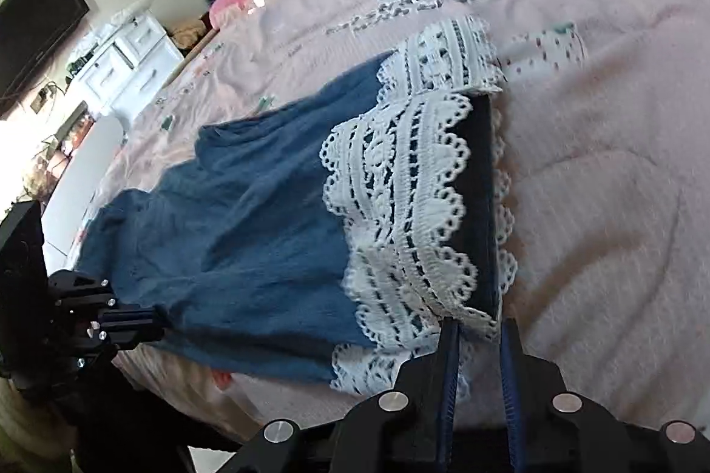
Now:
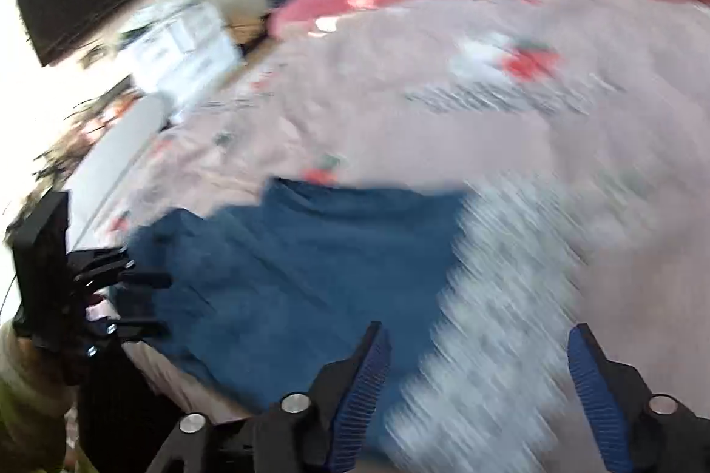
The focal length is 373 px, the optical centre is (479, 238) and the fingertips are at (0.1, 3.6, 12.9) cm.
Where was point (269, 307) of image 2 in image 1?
[202, 240]
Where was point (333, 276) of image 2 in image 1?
[257, 180]
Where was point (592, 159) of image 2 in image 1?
[513, 22]
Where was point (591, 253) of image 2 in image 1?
[516, 88]
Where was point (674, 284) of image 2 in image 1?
[619, 104]
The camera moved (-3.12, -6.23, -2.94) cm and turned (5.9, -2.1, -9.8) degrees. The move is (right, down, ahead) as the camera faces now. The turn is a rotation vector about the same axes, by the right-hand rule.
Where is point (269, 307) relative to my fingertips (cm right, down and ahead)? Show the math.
In image 1: (202, 240)
Lens distortion: too large to triangulate
Depth: about 25.6 cm
Right of the camera: about -16.6 cm
Down from the camera: about 5.4 cm
From the fingertips = (right, down, depth) - fingertips = (-16.6, 5.4, 25.6) - (0.1, 3.6, 12.9) = (-16.7, 1.8, 12.7) cm
Between the fingers? no
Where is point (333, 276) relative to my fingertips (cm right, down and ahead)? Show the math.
In image 1: (257, 180)
Lens distortion: too large to triangulate
Depth: about 26.1 cm
Right of the camera: about -10.9 cm
Down from the camera: about 2.8 cm
From the fingertips = (right, down, depth) - fingertips = (-10.9, 2.8, 26.1) - (0.1, 3.6, 12.9) = (-11.0, -0.8, 13.2) cm
Between the fingers? no
